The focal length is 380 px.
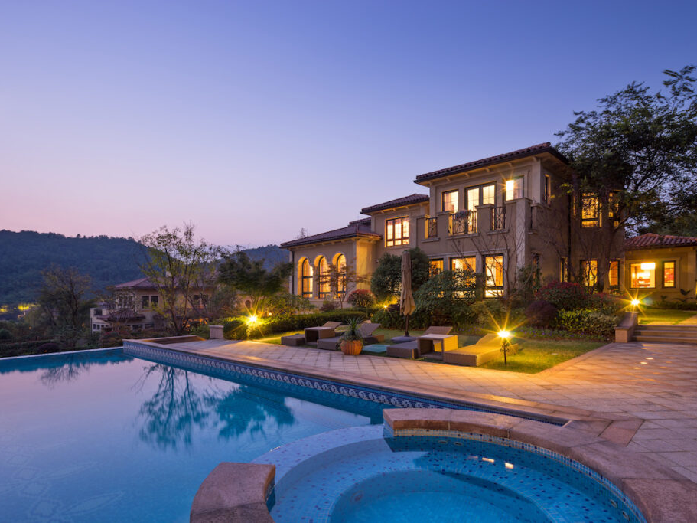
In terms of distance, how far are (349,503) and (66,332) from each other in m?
16.2

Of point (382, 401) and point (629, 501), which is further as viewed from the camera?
point (382, 401)

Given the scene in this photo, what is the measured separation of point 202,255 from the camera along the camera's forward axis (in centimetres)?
1714

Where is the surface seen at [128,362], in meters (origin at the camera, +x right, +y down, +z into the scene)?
(-6.89, 3.17, 11.86)

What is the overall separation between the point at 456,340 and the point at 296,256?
55.5ft

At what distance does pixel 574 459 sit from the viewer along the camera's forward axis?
3.77 metres

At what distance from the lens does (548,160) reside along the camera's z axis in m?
15.4

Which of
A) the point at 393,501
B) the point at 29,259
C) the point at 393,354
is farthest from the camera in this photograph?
the point at 29,259

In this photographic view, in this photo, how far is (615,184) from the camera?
15.6m

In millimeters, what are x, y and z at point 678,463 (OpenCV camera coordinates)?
(3133, 1919, 3525)

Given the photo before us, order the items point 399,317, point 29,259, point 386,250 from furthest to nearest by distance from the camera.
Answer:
point 29,259 > point 386,250 > point 399,317

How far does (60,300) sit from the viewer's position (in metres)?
23.1

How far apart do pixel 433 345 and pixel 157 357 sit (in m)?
8.92

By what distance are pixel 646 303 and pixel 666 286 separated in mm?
1933

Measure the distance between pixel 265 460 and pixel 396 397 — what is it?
9.25 feet

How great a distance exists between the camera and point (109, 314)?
23565 mm

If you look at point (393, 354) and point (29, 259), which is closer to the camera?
point (393, 354)

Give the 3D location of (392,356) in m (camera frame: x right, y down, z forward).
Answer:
(1.15, 2.44, 9.64)

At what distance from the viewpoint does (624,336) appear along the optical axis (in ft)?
35.5

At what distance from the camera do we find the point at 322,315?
52.1 feet

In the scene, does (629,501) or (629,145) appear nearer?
(629,501)

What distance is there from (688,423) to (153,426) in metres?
7.60

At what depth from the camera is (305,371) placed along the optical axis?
26.2 feet
